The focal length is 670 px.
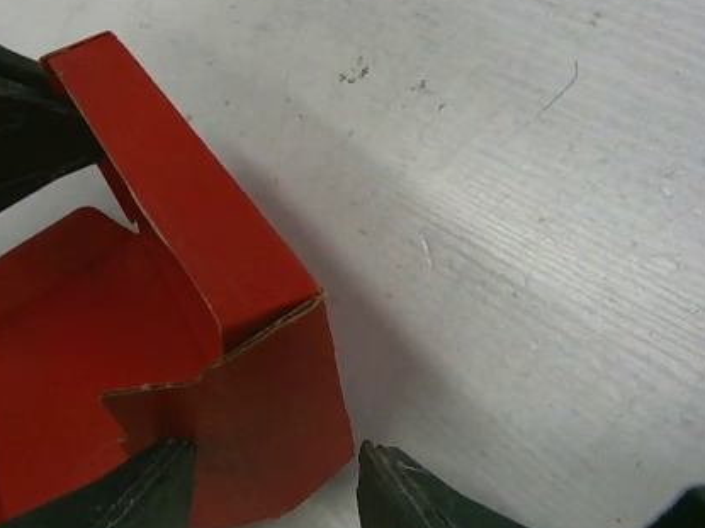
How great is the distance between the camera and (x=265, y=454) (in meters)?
0.15

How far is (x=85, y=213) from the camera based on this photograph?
0.787 ft

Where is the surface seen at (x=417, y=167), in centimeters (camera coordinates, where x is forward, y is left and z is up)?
(21.8, -2.0, 3.1)

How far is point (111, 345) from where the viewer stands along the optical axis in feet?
0.74

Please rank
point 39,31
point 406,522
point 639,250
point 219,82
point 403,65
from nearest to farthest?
point 406,522 < point 639,250 < point 403,65 < point 219,82 < point 39,31

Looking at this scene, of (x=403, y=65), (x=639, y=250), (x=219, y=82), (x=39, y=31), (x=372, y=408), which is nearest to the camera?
(x=639, y=250)

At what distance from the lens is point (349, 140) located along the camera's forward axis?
0.23 m

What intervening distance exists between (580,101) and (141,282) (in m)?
0.16

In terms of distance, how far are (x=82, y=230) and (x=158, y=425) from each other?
0.14m

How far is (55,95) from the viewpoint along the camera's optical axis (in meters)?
0.20

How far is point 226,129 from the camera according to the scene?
25.6cm

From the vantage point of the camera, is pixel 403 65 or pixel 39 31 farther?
pixel 39 31

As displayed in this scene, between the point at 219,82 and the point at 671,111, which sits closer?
the point at 671,111

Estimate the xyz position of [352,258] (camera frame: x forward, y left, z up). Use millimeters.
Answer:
(221, 0, 2)

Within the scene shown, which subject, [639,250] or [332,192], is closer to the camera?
[639,250]

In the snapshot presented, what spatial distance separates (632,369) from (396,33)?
132 mm

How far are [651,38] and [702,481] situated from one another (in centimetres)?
11.8

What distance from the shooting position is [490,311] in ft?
0.65

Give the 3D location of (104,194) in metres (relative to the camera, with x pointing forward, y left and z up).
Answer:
(0.277, 0.107, 0.030)

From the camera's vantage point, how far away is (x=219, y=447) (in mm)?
138

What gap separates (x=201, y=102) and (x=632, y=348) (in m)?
0.18

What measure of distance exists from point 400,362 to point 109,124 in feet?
0.36

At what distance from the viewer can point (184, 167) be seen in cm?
15.1
